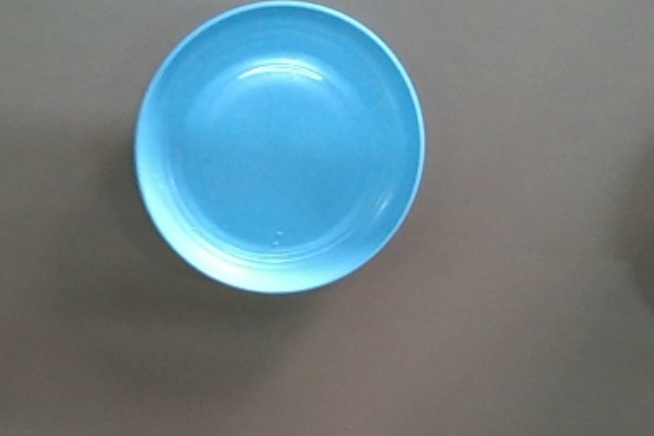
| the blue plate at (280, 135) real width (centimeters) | 19.6 |
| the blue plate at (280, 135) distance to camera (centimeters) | 45.3 |
